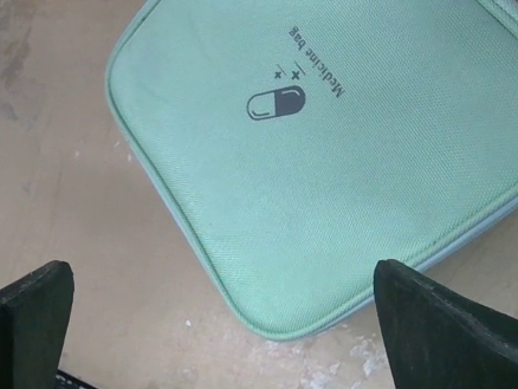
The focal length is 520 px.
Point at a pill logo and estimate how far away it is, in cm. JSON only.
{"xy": [272, 104], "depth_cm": 31.4}
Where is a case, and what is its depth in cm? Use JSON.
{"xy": [349, 98], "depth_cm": 28.8}
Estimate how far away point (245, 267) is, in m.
0.32
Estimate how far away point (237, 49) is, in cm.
32.6
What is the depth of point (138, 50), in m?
0.37
